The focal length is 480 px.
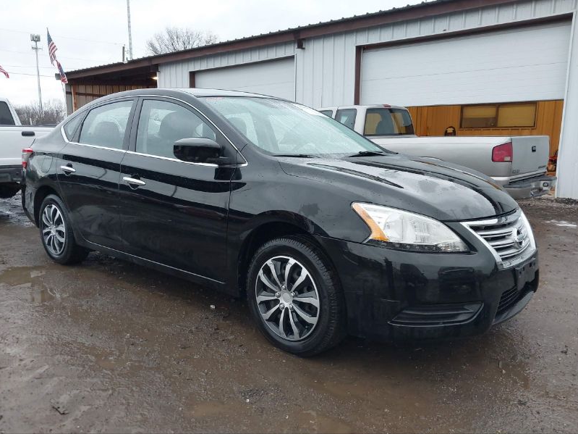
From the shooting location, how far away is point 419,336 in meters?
2.51

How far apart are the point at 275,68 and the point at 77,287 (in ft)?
32.8

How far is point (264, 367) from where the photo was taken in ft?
9.22

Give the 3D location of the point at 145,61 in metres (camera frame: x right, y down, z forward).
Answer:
(-4.98, -5.38, 16.55)

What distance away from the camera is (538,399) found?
98.3 inches

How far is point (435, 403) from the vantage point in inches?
97.2

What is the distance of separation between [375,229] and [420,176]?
2.09 ft

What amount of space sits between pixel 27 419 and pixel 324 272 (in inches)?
64.6

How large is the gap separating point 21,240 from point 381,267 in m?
5.06

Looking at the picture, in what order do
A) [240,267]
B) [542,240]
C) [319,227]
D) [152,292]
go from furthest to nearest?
[542,240] → [152,292] → [240,267] → [319,227]

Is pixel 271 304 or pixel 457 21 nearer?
pixel 271 304

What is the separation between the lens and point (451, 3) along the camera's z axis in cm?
936

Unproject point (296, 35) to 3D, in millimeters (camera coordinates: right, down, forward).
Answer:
(198, -4495, 11811)

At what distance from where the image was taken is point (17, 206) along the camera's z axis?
8671 mm

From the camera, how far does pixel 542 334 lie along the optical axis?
10.7 feet

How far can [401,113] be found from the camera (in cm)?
838

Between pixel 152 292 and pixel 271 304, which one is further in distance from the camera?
pixel 152 292

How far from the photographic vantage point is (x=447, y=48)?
32.9 ft

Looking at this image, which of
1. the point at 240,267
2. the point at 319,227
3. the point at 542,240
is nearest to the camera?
the point at 319,227

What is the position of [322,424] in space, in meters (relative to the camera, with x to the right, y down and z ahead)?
(0.16, 0.99, 2.29)

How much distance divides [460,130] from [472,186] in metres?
12.9

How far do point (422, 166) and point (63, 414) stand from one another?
2589 mm

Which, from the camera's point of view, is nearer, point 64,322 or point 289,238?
point 289,238
